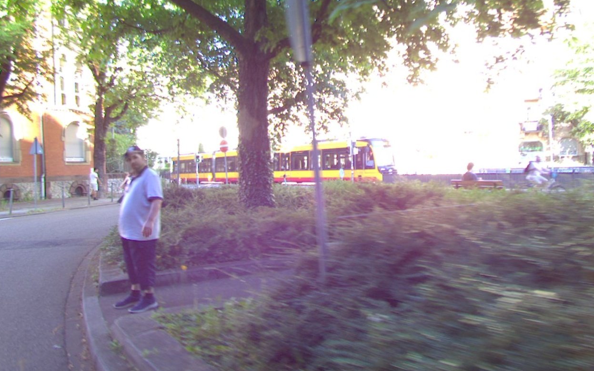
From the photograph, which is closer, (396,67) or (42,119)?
(396,67)

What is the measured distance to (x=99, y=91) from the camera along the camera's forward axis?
86.2ft

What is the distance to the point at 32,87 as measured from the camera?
22.4 m

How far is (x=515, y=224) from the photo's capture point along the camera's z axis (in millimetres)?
3336

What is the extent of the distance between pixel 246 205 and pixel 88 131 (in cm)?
2462

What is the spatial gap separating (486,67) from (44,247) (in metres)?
9.79

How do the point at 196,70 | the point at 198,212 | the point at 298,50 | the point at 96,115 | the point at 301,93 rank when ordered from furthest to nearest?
the point at 96,115 → the point at 196,70 → the point at 301,93 → the point at 198,212 → the point at 298,50

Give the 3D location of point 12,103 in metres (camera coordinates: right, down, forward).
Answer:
(-12.51, -3.55, 21.89)

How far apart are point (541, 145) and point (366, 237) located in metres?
53.2

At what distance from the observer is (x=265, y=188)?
1017 cm

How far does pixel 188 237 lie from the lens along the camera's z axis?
22.8 ft

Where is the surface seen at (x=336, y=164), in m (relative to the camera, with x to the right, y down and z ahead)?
(2.97, -1.53, 35.05)

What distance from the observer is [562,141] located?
49.6 meters

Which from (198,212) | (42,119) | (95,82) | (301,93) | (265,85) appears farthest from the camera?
(42,119)

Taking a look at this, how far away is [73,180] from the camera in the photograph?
29680 mm

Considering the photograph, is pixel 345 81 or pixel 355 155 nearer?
pixel 345 81

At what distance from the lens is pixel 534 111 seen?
1982 inches

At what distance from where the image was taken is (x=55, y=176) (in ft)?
93.7

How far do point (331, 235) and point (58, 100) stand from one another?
2675 centimetres

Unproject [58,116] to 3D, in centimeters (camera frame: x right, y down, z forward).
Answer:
(-1385, -393, 2880)

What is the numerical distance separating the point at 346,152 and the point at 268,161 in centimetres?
2216

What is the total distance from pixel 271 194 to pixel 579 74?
3436 centimetres

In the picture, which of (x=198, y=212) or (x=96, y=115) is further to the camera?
(x=96, y=115)
